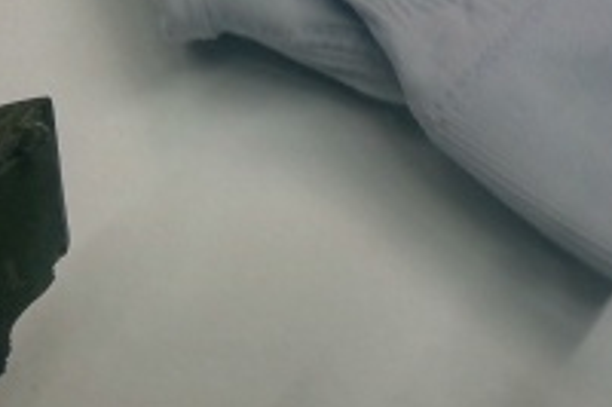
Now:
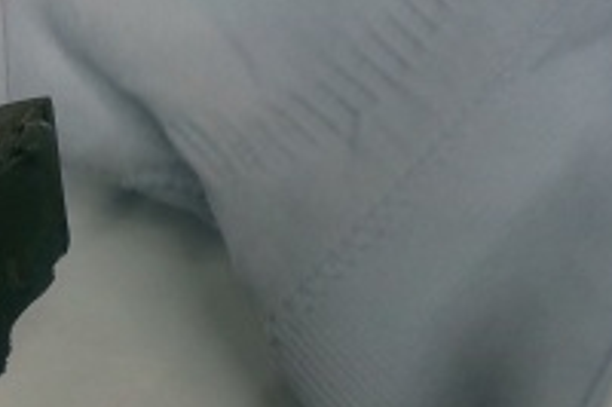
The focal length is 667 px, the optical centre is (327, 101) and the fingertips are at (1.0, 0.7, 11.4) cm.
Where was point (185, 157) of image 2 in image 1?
[354, 2]
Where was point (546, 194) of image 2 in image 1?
[610, 53]
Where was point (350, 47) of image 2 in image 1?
out of view
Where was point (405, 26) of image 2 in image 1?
out of view
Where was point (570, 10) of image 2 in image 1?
out of view
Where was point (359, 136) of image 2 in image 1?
[473, 2]
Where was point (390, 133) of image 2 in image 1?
[493, 4]
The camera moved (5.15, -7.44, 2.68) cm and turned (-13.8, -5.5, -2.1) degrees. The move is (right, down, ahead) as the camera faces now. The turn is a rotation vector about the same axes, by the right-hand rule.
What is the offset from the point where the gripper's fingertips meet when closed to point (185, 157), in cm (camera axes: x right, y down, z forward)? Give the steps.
Same point in image 1: (354, 2)
Lens distortion: small
Without the rotation = (354, 2) rotated by (13.8, 5.5, 2.1) degrees = (430, -171)
Parallax in y = -171 - 157 = -328 px
Pixels from centre = -171 - 101 = -272 px
Depth = (focal length * move down - pixels from centre * move ahead) / parallax = (667 * (-7.44) - (-272) * 2.68) / (-328) = (-4962.48 - (-728.96)) / (-328) = -4233.52 / (-328) = 12.9 cm
Right of the camera = (x - centre x) * depth / focal length = (185 - 327) * 12.9 / 667 = -2.7 cm
Down from the camera = (y - centre y) * depth / focal length = (157 - 101) * 12.9 / 667 = 1.1 cm
From the fingertips = (right, down, depth) - fingertips = (-2.7, 1.1, 12.9) - (1.0, 0.7, 11.4) = (-3.7, 0.4, 1.5) cm
Between the fingers? maybe
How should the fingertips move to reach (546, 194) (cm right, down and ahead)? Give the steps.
Same point in image 1: (610, 53)
Lens distortion: small
Without the rotation = (610, 53) rotated by (13.8, 5.5, 2.1) degrees = (710, -108)
Parallax in y = -108 - 194 = -302 px
Pixels from centre = -108 - 101 = -209 px
Depth = (focal length * move down - pixels from centre * move ahead) / parallax = (667 * (-7.44) - (-209) * 2.68) / (-302) = (-4962.48 - (-560.12)) / (-302) = -4402.36 / (-302) = 14.6 cm
Right of the camera = (x - centre x) * depth / focal length = (546 - 327) * 14.6 / 667 = 4.8 cm
Down from the camera = (y - centre y) * depth / focal length = (194 - 101) * 14.6 / 667 = 2.0 cm
From the fingertips = (right, down, depth) - fingertips = (4.8, 2.0, 14.6) - (1.0, 0.7, 11.4) = (3.8, 1.3, 3.2) cm
Between the fingers? no
